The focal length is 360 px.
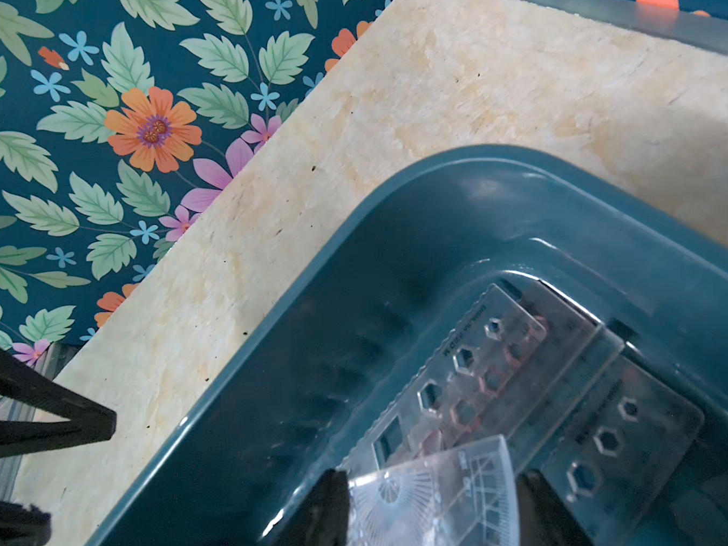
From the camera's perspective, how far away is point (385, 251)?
0.158m

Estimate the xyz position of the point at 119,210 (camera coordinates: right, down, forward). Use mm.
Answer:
(-323, -78, 559)

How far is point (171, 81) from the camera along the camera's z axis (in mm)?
491

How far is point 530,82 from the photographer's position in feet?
0.757

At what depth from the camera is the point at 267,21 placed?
1.583ft

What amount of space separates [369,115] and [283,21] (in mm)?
237

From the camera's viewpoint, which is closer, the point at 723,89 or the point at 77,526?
the point at 723,89

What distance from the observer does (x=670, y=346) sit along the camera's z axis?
109 millimetres

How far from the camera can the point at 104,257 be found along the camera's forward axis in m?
0.589

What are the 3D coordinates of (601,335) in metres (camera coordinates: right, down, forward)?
(0.099, 0.024, 0.135)

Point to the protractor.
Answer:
[430,517]

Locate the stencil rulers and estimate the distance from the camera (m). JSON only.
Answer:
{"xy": [485, 371], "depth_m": 0.163}

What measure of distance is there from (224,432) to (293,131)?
1.113 ft

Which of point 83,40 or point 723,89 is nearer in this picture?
point 723,89

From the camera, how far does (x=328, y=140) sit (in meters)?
0.373

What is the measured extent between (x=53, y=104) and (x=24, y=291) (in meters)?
0.255

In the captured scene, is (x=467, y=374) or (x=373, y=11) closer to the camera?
(x=467, y=374)

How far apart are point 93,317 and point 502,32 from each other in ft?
2.209

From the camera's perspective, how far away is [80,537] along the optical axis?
341 mm
